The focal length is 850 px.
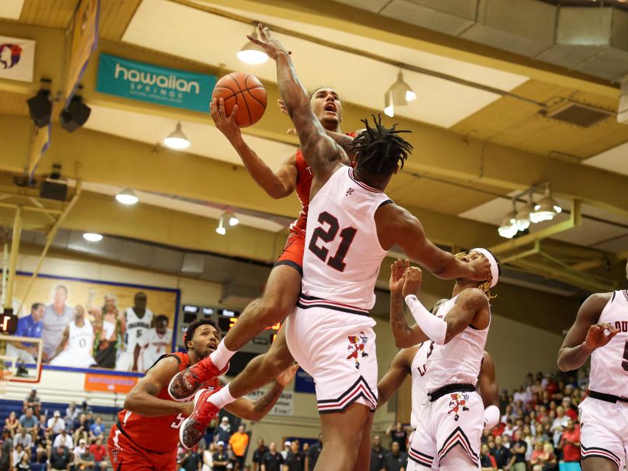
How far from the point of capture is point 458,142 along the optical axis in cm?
1656

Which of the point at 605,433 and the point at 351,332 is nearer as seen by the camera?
the point at 351,332

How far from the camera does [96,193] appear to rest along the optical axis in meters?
24.7

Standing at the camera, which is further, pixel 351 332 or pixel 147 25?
pixel 147 25

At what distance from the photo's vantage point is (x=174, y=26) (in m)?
14.3

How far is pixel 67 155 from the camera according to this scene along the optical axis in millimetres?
19113

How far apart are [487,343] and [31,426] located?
591 inches

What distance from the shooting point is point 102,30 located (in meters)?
14.7

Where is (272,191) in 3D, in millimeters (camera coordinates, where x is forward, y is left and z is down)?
(5296, 262, -274)

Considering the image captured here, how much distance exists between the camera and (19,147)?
1883 cm

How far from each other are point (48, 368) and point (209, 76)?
642 inches

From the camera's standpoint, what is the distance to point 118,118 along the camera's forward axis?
61.0 ft

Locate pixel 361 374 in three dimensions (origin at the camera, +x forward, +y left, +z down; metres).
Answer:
(4.62, -0.26, 0.76)

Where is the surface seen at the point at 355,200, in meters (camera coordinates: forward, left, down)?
(4.78, -0.24, -0.20)

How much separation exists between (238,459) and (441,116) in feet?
43.1

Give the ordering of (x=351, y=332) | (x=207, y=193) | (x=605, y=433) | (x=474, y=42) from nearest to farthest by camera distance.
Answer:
1. (x=351, y=332)
2. (x=605, y=433)
3. (x=474, y=42)
4. (x=207, y=193)

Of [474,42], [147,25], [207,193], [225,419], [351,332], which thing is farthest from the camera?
[225,419]

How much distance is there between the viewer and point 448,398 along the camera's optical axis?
20.6 feet

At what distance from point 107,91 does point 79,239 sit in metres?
13.6

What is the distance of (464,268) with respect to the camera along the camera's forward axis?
5138mm

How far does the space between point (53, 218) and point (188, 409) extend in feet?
56.7

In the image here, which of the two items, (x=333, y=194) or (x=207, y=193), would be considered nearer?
(x=333, y=194)

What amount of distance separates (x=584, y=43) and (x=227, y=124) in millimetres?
7616
